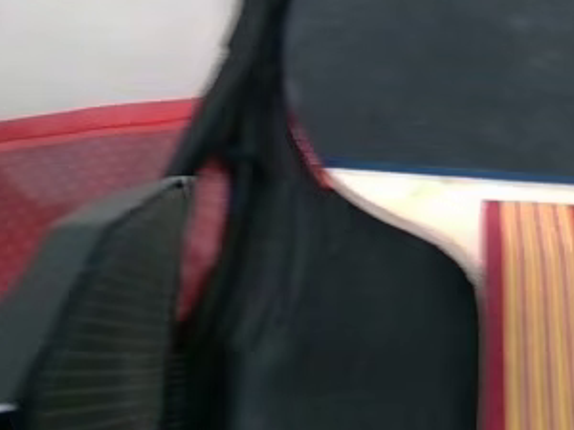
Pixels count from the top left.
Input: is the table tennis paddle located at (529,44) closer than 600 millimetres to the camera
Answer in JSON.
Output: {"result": true}
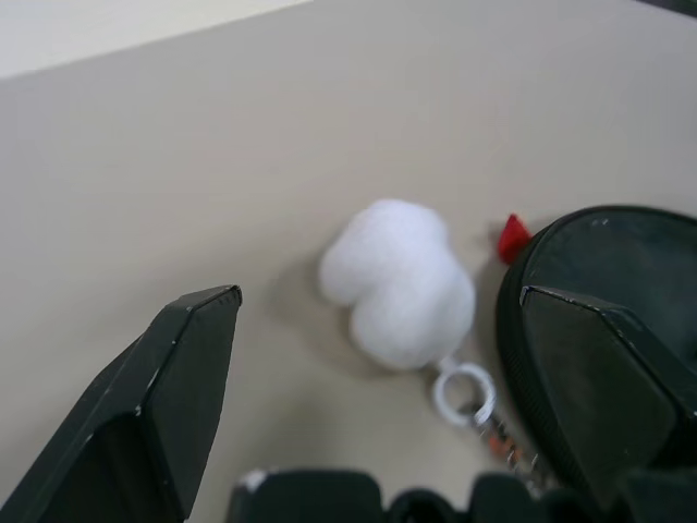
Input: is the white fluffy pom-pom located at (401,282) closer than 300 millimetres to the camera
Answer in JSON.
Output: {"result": true}
